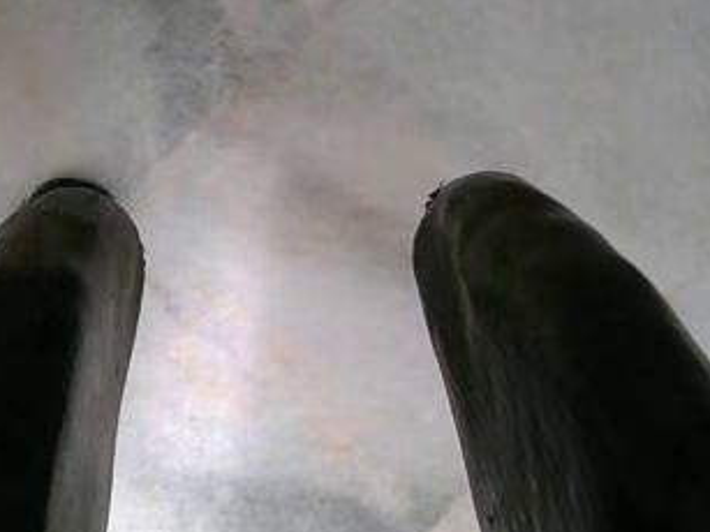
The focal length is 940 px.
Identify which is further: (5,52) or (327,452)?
(327,452)

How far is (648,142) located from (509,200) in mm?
628

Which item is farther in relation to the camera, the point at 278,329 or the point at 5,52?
the point at 278,329

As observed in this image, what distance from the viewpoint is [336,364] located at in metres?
0.65

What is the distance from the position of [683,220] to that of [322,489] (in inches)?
12.73

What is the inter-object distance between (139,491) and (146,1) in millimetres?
329

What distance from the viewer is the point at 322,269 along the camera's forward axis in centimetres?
63.4

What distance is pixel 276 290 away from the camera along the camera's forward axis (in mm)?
629

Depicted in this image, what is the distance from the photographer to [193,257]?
2.005 feet

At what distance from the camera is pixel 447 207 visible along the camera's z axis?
0.10 m

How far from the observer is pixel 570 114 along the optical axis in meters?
0.66

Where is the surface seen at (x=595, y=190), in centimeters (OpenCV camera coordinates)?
(16.6, -5.4, 67.9)

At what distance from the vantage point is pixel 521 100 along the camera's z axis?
2.139ft

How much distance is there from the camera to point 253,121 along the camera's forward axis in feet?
1.99

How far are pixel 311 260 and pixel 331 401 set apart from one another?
0.10 metres

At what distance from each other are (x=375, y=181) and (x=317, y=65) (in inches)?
3.39

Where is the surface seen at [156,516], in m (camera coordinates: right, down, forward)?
(-0.140, 0.175, 0.639)

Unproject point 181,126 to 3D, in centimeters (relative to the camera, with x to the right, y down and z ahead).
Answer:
(-11.4, -9.2, 59.5)

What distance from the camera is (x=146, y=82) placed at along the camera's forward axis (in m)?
0.58

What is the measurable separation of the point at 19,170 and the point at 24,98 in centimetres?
4.5
